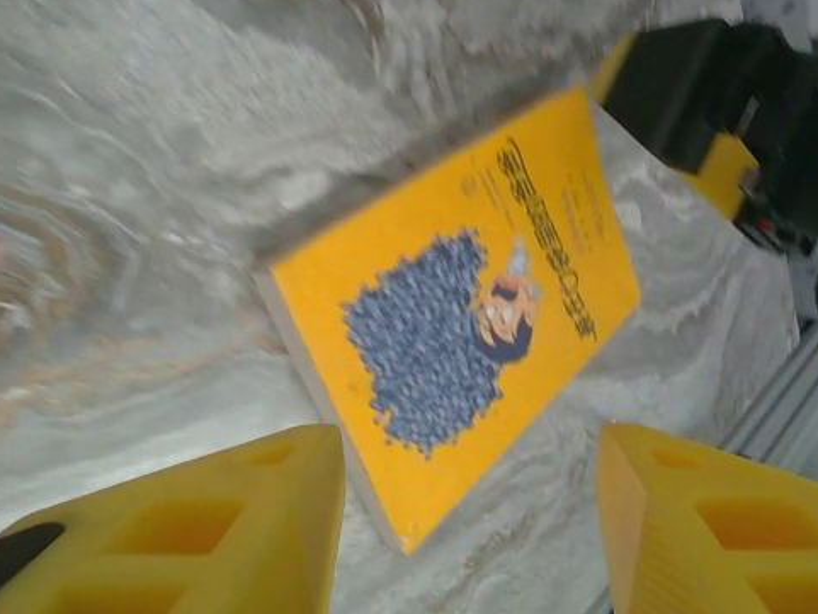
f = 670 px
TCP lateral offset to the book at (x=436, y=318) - Left: 1.4 cm.
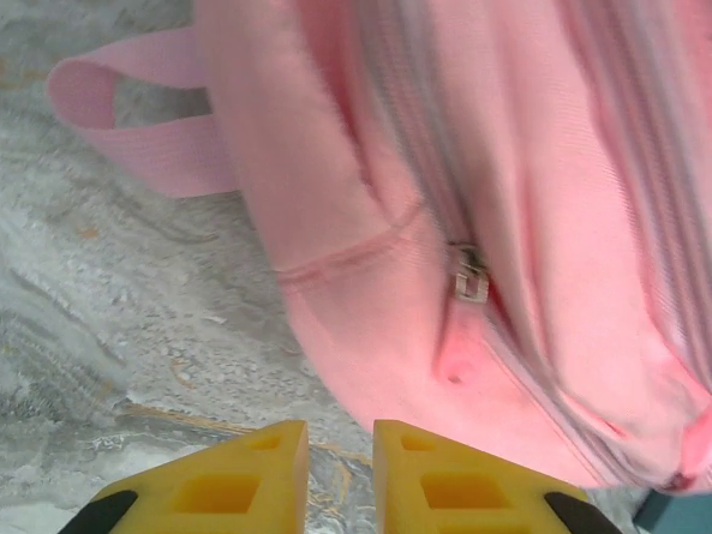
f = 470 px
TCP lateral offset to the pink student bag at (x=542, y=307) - Right: 6.1 cm.
